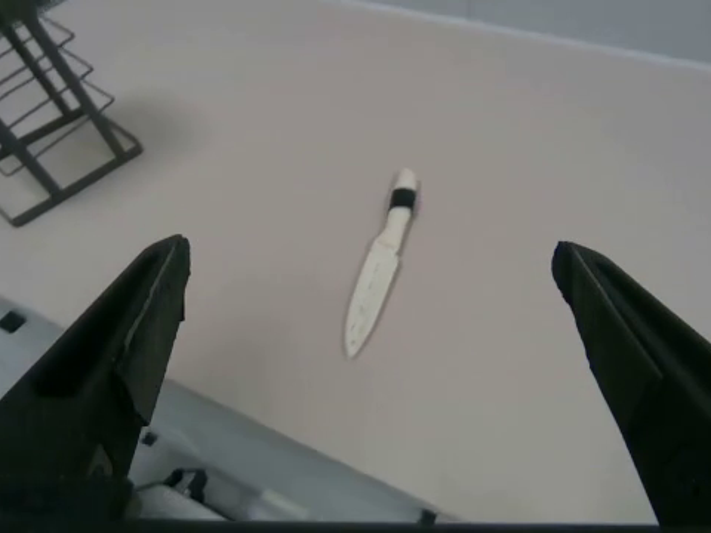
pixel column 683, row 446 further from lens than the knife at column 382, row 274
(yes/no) no
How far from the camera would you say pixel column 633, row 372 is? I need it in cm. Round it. Maybe 9 cm.
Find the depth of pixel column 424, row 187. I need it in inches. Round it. It's 19 in away.
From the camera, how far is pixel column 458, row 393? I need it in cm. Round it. 37 cm, roughly.
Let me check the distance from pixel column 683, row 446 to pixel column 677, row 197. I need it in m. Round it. Around 0.49 m.
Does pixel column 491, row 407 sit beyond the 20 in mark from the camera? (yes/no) no
